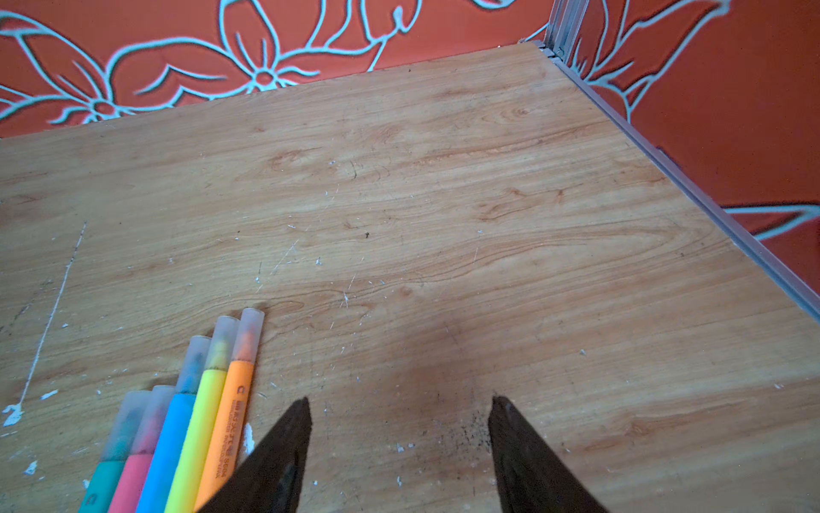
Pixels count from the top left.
**Question:** If the gripper must avoid moving toward the pink pen seen at (132, 479), should it shift right or left in the camera image?
**Answer:** right

**Question:** If the robot collected items in top-down order as shown in the photo, which of the pink pen seen at (132, 479) or the cap seen at (246, 346) would be collected later?
**Answer:** the pink pen

**Question:** If air were blown at the pink pen seen at (132, 479) from the photo's middle outward, which way would the pink pen seen at (132, 479) be pushed, left or right?
**Answer:** left

